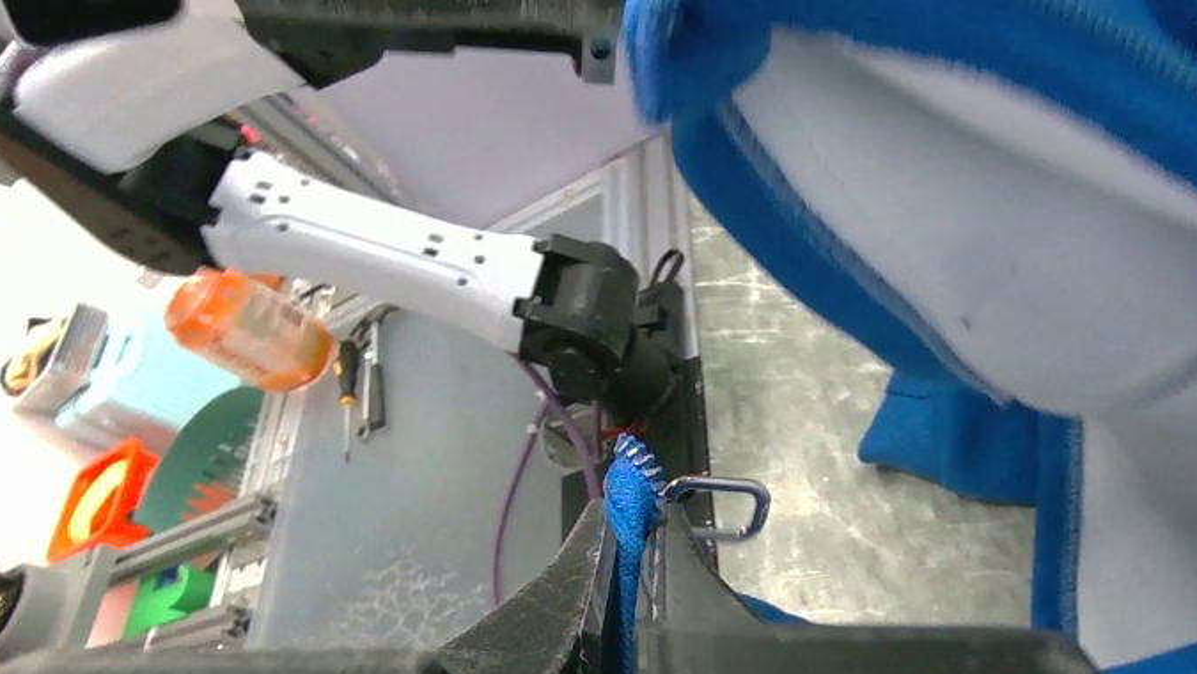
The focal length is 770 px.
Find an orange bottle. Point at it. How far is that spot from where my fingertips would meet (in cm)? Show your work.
Where the fingertips would meet: pixel (643, 519), depth ~ 14.9 cm
Orange bottle: pixel (229, 318), depth ~ 78.7 cm
Forward = object depth - fingertip depth = 78.7 - 14.9 = 63.8 cm
Right of the fingertips ~ -45.2 cm
Down from the fingertips ~ -12.5 cm
Straight-line distance = sqrt(forward**2 + right**2 + down**2) = sqrt(63.8**2 + (-45.2)**2 + (-12.5)**2) = 79.2 cm
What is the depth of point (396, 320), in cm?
84.9
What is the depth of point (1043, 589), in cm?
40.0
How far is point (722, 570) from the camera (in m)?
0.51
